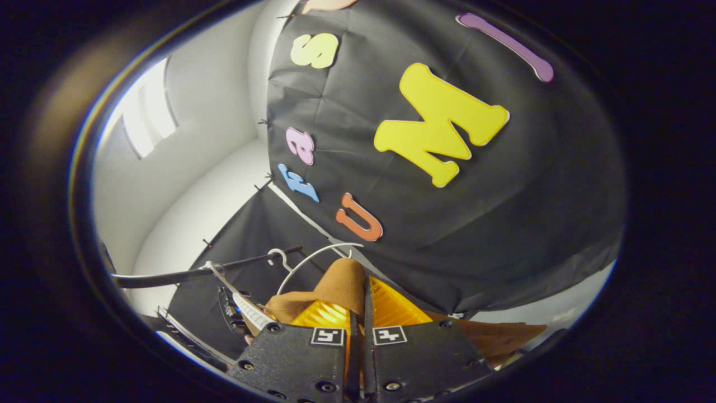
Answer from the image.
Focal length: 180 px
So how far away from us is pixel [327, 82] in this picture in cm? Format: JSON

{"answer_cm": 48.8}

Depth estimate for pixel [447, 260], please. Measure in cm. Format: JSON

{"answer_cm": 73.7}

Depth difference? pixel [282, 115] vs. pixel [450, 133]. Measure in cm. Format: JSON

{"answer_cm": 35.3}

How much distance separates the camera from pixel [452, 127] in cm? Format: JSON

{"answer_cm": 37.2}

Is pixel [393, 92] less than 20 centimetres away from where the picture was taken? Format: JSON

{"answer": false}

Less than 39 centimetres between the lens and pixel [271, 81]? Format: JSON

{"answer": false}

